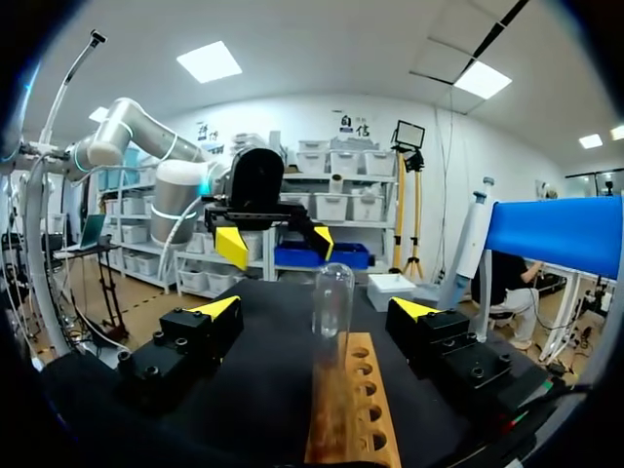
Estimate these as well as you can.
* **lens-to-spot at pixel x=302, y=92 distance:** 2.303 metres
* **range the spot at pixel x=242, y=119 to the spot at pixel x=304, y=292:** 2.594 metres
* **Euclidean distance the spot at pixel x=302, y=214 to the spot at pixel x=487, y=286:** 0.341 metres
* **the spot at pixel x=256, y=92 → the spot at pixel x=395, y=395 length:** 3.065 metres
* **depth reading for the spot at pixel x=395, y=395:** 0.194 metres
